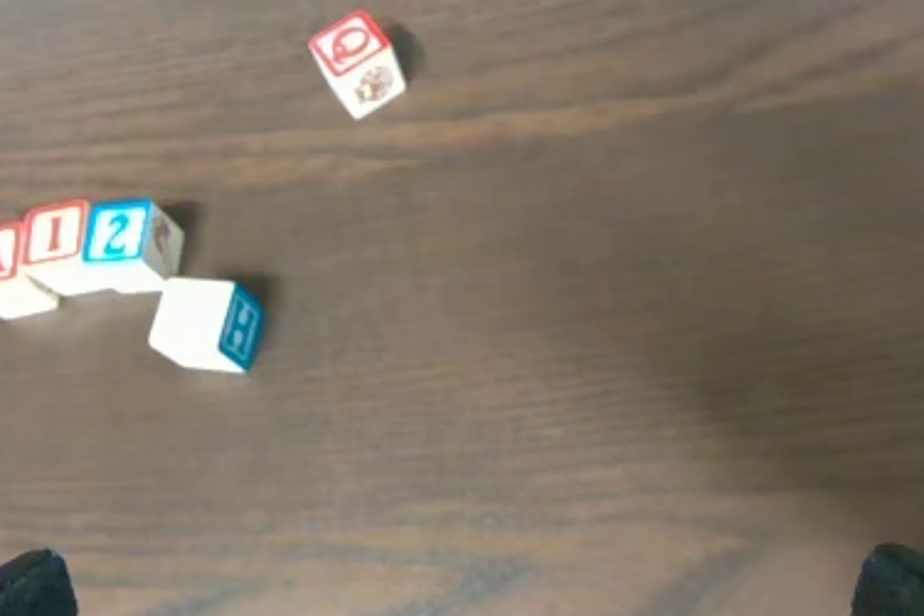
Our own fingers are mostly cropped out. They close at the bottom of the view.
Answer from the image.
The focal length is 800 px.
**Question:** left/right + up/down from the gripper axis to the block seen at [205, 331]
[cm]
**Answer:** Aligning the claw with the block seen at [205, 331] in the gripper's own frame takes 9.9cm to the left and 6.5cm down.

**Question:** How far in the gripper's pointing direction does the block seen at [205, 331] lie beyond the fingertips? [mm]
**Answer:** Along where the gripper points, the separation between its tips and the block seen at [205, 331] is 213mm.

